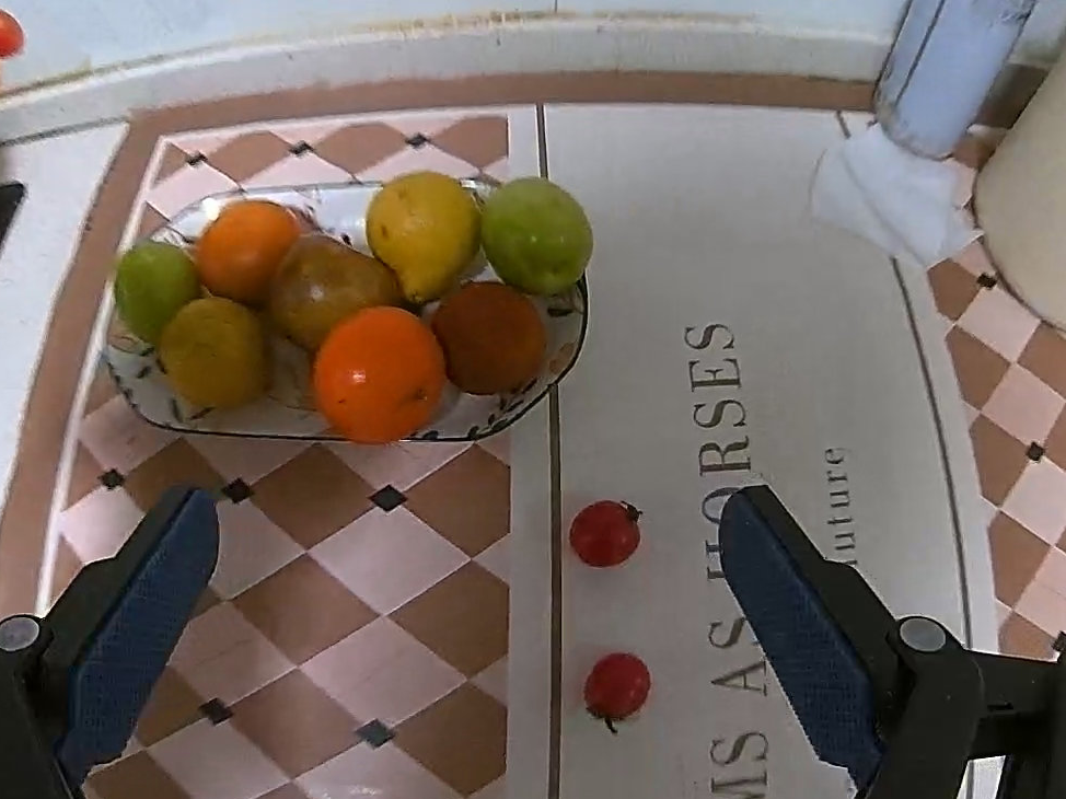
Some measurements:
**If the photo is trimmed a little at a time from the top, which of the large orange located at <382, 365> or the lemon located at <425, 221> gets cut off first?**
The lemon

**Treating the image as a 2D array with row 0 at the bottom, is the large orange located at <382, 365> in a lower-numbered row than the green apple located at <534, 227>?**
Yes

